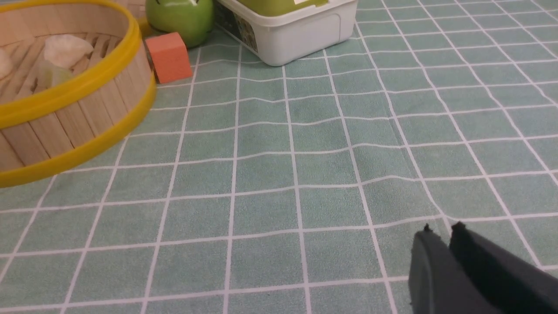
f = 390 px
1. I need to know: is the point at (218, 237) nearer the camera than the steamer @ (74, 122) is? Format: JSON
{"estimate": true}
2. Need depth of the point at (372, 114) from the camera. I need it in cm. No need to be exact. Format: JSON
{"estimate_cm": 36}
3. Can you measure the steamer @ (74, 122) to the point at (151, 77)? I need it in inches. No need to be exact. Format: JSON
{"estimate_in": 4}
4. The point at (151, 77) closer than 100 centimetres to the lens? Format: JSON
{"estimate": true}
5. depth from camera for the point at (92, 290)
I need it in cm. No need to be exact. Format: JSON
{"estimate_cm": 24}
